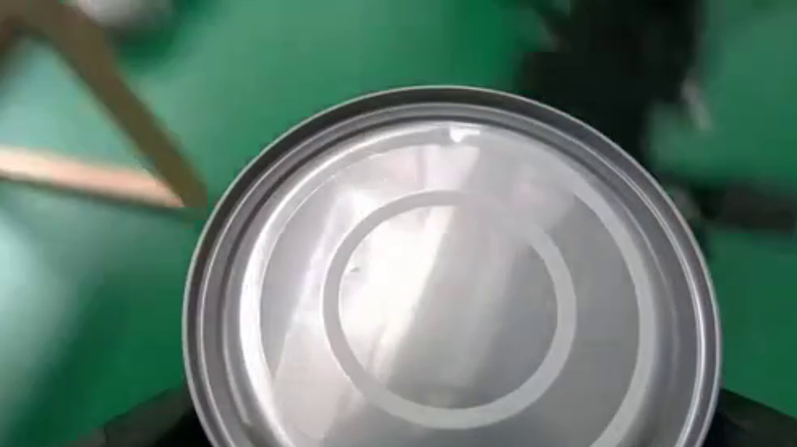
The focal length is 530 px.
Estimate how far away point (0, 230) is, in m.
0.353
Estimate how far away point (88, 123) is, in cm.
38.9
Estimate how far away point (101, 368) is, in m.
0.293
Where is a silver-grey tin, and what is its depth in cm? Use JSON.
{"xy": [451, 326], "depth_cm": 8.3}
